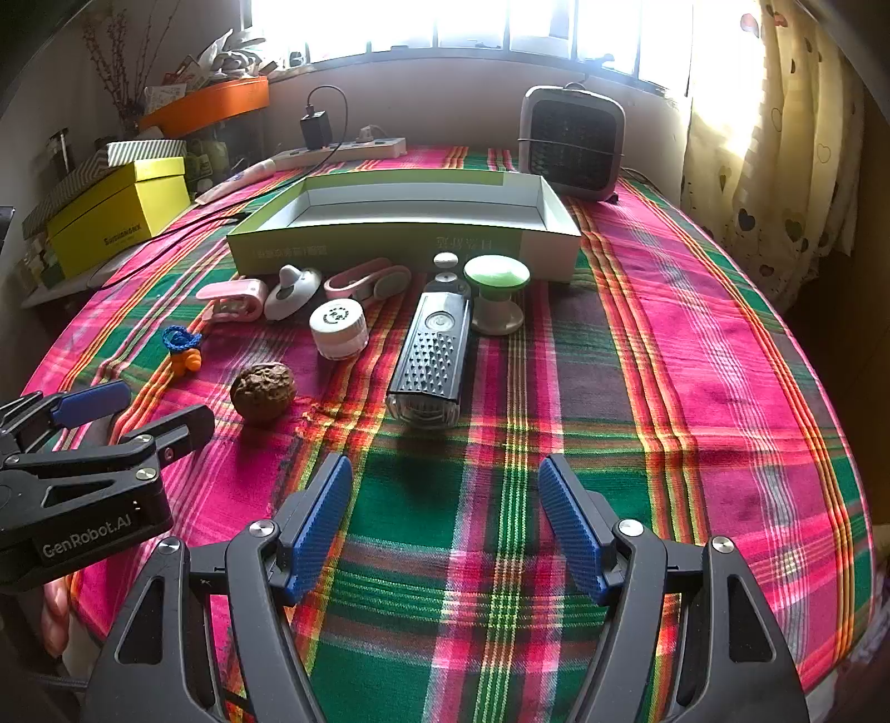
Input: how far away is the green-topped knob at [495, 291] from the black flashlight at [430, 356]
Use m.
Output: about 0.050 m
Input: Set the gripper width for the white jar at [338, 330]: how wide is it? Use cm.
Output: about 2.6 cm
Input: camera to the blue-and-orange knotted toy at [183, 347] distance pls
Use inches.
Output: about 5.7 in
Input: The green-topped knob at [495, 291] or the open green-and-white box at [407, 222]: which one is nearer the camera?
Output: the green-topped knob
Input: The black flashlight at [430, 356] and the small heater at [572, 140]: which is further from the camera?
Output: the small heater
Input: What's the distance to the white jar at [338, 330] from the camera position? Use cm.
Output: about 15.0 cm
